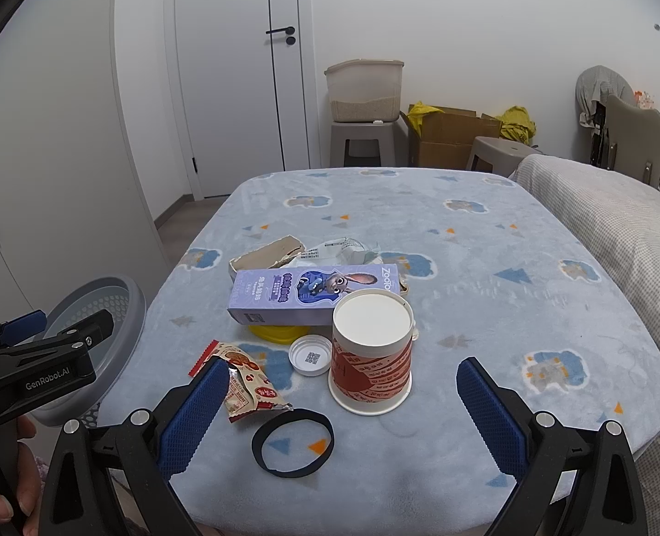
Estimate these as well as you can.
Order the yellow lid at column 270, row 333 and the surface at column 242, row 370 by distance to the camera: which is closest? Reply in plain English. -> Of the surface at column 242, row 370 and the yellow lid at column 270, row 333, the one nearer the lens is the surface at column 242, row 370.
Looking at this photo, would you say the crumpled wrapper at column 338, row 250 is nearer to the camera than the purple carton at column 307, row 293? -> no
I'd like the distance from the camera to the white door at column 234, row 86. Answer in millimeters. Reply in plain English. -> Looking through the camera, the white door at column 234, row 86 is about 1316mm away.
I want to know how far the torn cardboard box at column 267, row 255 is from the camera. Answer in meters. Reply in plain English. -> From the viewpoint of this photo, the torn cardboard box at column 267, row 255 is 0.302m away.
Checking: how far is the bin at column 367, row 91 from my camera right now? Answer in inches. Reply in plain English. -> Measured from the camera, the bin at column 367, row 91 is 42.2in away.
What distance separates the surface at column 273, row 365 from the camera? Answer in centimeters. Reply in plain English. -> The distance from the camera to the surface at column 273, row 365 is 24.3cm.
